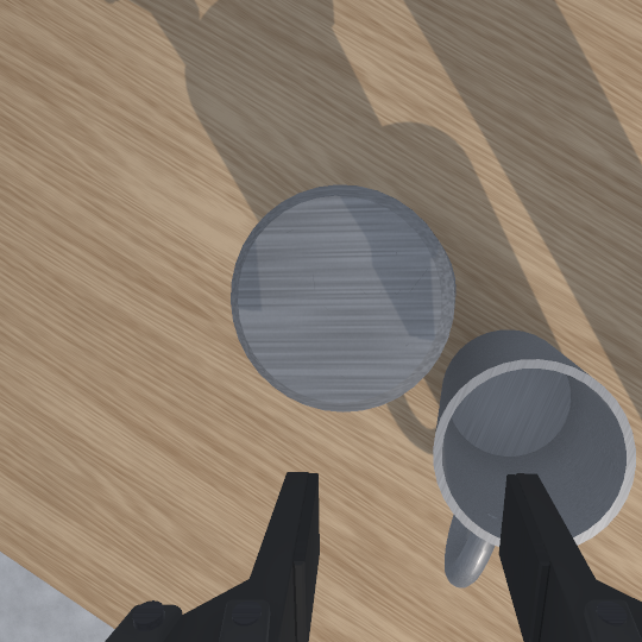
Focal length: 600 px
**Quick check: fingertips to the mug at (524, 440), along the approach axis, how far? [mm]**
139 millimeters

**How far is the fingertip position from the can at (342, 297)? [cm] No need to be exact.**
8 centimeters

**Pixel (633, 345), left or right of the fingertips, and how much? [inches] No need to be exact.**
5 inches right

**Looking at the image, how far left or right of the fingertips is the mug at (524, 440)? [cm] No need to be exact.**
6 centimeters right

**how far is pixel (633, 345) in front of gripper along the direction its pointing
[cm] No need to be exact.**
15 centimeters

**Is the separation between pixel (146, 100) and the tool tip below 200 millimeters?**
no

